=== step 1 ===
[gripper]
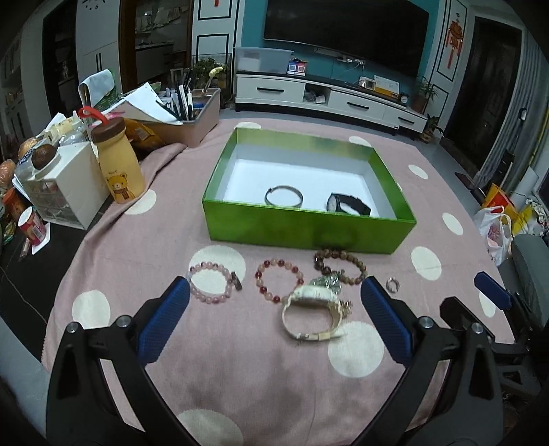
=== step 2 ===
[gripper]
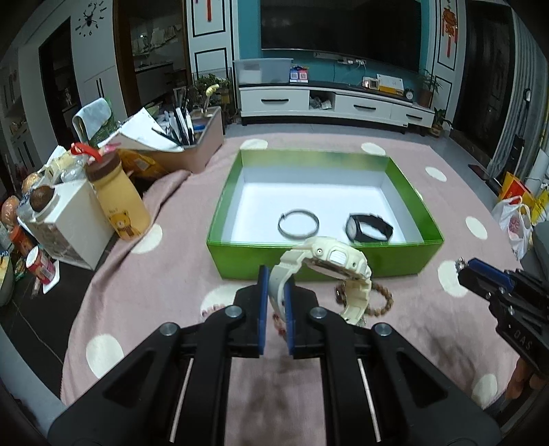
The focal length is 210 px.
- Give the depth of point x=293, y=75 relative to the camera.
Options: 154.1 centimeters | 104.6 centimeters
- 154.1 centimeters
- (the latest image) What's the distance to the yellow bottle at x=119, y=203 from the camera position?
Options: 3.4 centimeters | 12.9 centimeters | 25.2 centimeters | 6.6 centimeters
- 25.2 centimeters
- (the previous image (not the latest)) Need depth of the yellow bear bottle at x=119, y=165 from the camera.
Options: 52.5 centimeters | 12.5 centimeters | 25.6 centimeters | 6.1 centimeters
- 25.6 centimeters
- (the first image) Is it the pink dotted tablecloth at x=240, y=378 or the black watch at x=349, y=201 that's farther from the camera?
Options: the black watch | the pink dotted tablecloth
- the black watch
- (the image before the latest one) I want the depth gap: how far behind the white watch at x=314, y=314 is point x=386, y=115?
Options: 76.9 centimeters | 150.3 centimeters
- 150.3 centimeters
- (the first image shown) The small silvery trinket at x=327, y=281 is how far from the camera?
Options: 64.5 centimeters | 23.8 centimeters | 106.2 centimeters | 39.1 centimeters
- 23.8 centimeters
